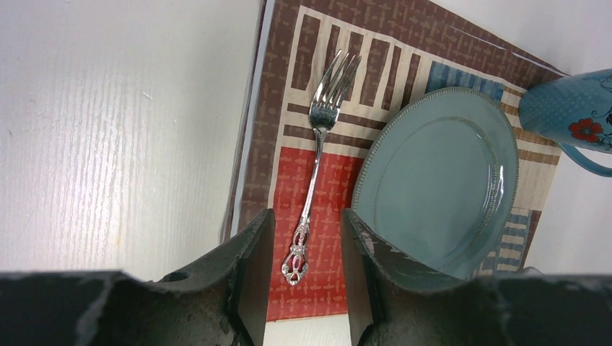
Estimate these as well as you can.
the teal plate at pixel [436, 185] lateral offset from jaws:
5.3 inches to the right.
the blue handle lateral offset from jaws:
12.7 inches to the right.
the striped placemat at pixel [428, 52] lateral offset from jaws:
4.4 inches to the right.
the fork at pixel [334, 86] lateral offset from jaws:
0.9 inches to the right.
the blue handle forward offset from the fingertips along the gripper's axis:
5.7 inches.
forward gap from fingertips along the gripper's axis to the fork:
5.5 inches.
